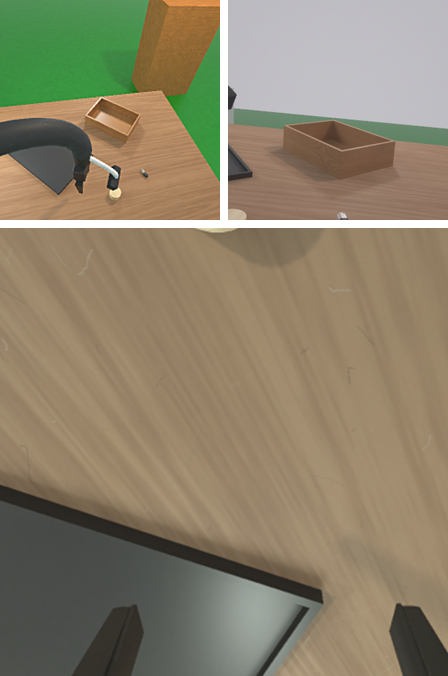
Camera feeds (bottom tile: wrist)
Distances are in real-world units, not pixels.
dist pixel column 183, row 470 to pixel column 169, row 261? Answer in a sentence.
I get 88 millimetres.

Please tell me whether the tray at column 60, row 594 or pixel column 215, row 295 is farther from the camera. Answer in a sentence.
The tray at column 60, row 594 is the more distant one.

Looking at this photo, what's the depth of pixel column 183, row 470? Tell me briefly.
About 185 millimetres.

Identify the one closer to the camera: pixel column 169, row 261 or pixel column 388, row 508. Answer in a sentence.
Pixel column 169, row 261 is closest.

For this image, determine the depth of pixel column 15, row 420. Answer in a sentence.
That's 184 millimetres.

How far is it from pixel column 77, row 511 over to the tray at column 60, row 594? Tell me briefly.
60 millimetres or so.

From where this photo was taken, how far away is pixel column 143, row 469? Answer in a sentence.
Its depth is about 187 millimetres.

